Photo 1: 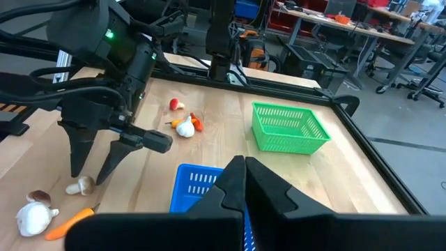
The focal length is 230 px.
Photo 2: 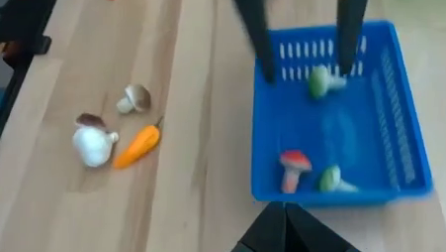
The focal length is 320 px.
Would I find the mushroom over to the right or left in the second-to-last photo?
left

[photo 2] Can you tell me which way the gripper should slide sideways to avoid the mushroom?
left

